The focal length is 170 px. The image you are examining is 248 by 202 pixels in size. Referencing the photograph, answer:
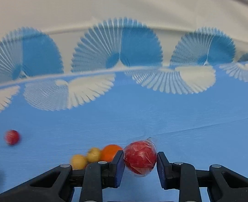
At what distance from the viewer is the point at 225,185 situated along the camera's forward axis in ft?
0.198

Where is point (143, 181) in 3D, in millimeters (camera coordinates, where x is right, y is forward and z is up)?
(26, 220, -111)

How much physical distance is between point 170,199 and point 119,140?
13.3 centimetres

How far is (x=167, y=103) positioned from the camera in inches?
14.37

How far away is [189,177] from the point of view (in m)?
0.074

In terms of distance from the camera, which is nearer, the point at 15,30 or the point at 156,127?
the point at 156,127

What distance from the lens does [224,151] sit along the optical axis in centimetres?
24.4

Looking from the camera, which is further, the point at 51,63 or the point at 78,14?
the point at 51,63

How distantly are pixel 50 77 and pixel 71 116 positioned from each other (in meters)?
0.201

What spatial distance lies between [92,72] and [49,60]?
0.442 feet

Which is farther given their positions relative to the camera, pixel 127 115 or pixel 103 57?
pixel 103 57

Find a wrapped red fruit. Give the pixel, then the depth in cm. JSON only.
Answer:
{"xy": [140, 158], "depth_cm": 12.3}

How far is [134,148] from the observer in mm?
131

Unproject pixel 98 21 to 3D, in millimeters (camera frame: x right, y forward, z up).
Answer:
(-76, 447, 225)

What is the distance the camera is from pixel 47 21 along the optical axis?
42.1 centimetres

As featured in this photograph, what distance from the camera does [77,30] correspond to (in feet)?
1.469

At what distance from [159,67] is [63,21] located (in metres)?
0.317

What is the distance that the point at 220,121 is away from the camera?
0.306 meters
